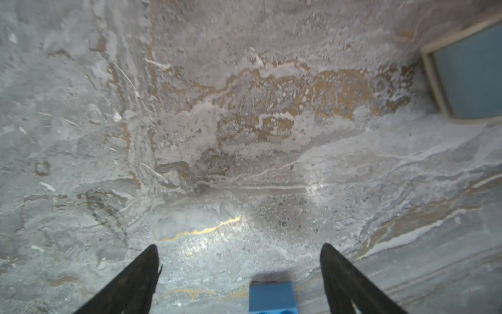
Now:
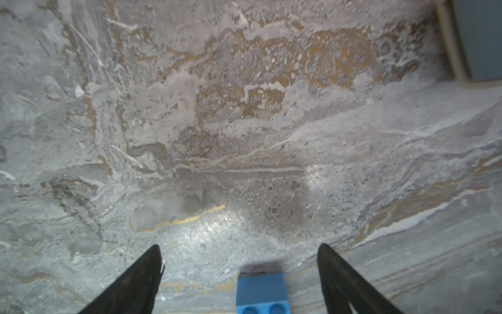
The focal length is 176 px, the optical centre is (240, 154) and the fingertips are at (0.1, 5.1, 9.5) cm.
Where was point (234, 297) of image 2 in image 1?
[246, 305]
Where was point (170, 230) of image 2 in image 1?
[189, 240]
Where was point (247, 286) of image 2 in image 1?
[258, 294]
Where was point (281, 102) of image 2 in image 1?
[290, 129]
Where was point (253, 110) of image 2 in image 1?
[266, 135]
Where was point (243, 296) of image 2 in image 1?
[254, 303]
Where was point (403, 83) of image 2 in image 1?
[397, 115]
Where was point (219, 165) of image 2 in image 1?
[235, 182]
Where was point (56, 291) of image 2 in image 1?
[81, 294]
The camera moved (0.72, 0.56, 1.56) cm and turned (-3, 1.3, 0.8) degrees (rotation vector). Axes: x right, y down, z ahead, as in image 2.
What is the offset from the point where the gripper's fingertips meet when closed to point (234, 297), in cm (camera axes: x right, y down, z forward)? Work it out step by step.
In image 1: (246, 305)
Lens distortion: small
Without the rotation = (246, 305) rotated by (3, -1.3, -0.8) degrees = (244, 290)
Parallax in x = 244 - 234 = 10 px
Pixels from centre = 244 - 240 = 4 px
Depth = (focal length * move right - pixels from centre * move ahead) / parallax = (176 * 0.72 - 4 * 1.56) / 10 = (126.72 - 6.24) / 10 = 120.48 / 10 = 12.0 cm
Right of the camera ~ -0.4 cm
Down from the camera ~ 9.1 cm
From the fingertips = (right, down, depth) - fingertips = (-0.4, 9.1, 12.0) - (0.1, 5.1, 9.5) = (-0.5, 4.0, 2.5) cm
Is that point where the fingertips would close? no
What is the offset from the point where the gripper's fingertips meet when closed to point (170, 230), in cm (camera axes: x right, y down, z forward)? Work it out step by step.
In image 1: (189, 240)
Lens distortion: small
Without the rotation = (189, 240) rotated by (3, -1.3, -0.8) degrees = (187, 230)
Parallax in x = 187 - 170 = 17 px
Pixels from centre = 187 - 240 = -53 px
Depth = (focal length * move right - pixels from centre * move ahead) / parallax = (176 * 0.72 - (-53) * 1.56) / 17 = (126.72 - (-82.68)) / 17 = 209.4 / 17 = 12.3 cm
Right of the camera ~ -5.0 cm
Down from the camera ~ 5.0 cm
From the fingertips = (right, down, depth) - fingertips = (-5.0, 5.0, 12.3) - (0.1, 5.1, 9.5) = (-5.1, -0.1, 2.8) cm
Is that point where the fingertips would close? no
